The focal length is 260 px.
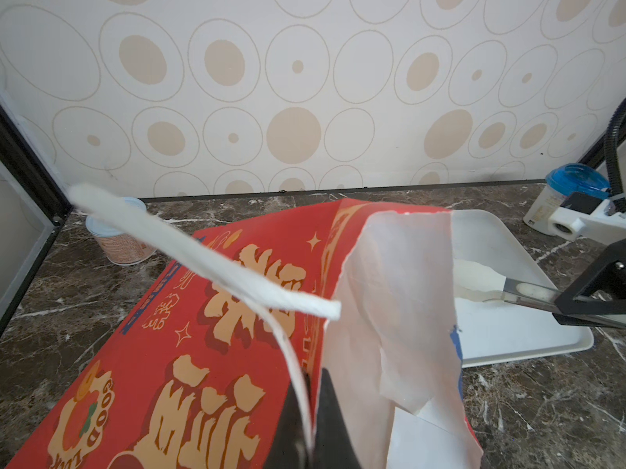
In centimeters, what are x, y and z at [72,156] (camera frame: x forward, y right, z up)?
(43.6, -40.5, 12.3)

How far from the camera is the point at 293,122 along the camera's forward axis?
481mm

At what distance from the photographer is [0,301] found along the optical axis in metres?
0.372

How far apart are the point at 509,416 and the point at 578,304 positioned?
0.147 metres

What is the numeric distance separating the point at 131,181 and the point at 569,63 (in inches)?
33.72

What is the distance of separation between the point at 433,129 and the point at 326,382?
0.585 metres

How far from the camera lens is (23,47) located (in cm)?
33.6

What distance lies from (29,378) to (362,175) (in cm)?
59.2

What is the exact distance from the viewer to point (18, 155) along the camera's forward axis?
1.285ft

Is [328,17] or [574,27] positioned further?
[574,27]

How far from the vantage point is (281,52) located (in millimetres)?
403

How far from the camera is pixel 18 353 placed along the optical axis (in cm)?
30.1

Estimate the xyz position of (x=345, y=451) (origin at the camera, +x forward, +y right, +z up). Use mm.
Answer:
(63, 8, -48)

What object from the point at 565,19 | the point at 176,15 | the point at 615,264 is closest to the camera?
the point at 615,264

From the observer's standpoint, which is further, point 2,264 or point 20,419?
point 2,264

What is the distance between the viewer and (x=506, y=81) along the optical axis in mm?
512

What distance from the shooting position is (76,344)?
31.3 centimetres
